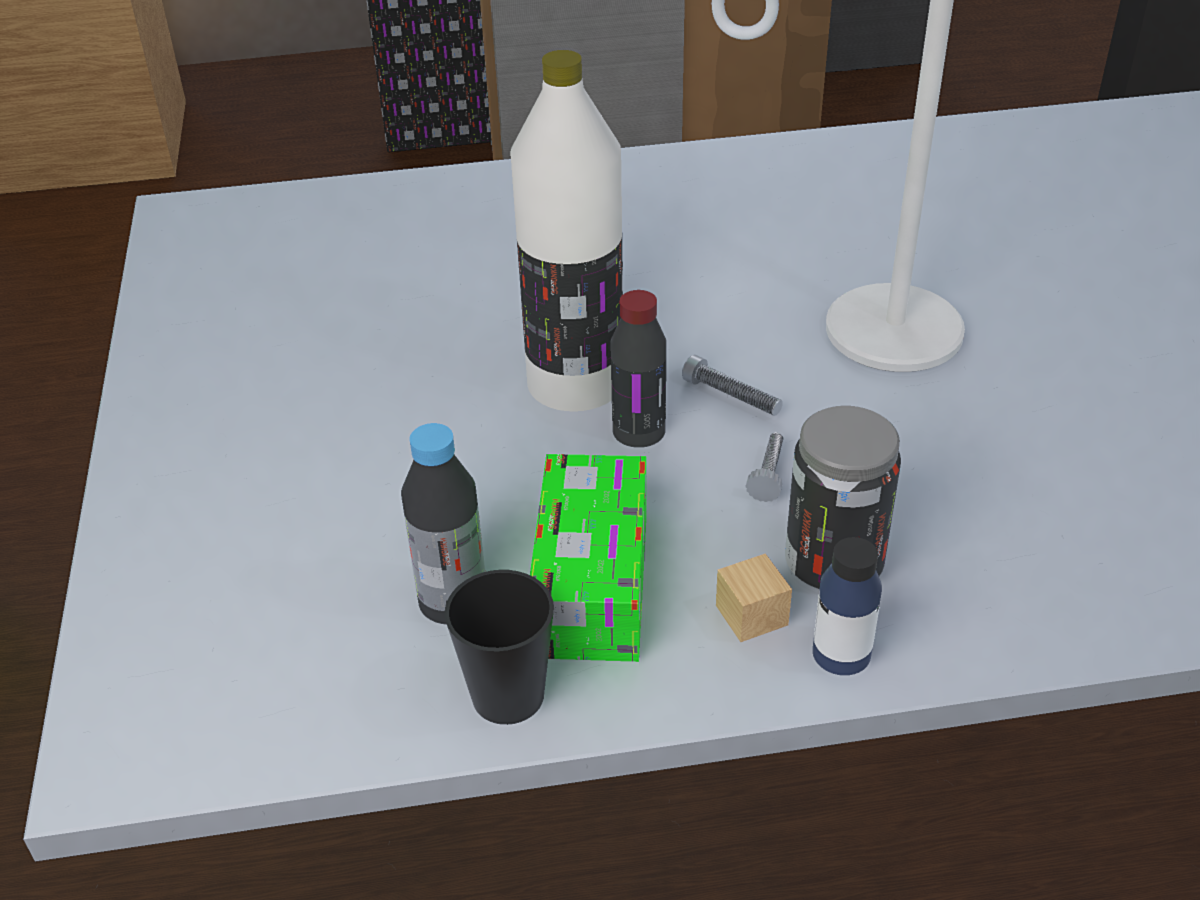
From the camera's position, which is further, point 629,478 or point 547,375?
point 547,375

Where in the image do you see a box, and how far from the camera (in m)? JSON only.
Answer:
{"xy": [593, 554], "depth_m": 1.005}

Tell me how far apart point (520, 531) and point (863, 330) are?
391 mm

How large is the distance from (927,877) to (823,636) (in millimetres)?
1036

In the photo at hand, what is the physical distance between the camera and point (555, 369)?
1.199 m

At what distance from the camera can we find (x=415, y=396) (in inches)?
49.11

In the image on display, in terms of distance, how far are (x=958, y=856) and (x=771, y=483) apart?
3.294 feet

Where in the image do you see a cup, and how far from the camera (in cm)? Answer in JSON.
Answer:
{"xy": [499, 623], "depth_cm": 98.1}

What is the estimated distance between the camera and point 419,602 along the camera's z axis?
1047mm

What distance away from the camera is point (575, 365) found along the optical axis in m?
1.193

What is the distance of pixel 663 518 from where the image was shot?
112.3cm

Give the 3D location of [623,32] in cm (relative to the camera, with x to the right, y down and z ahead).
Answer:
(4.0, -70.7, 235.7)

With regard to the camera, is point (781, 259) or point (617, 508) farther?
point (781, 259)

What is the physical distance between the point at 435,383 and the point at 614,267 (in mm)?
215

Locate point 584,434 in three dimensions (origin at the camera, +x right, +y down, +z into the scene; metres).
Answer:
(-0.013, -0.013, 1.203)

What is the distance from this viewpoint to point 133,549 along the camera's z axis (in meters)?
1.110

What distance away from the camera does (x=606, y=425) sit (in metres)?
1.211

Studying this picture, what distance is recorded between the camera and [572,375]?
120.0 centimetres

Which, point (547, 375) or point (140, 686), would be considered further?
point (547, 375)
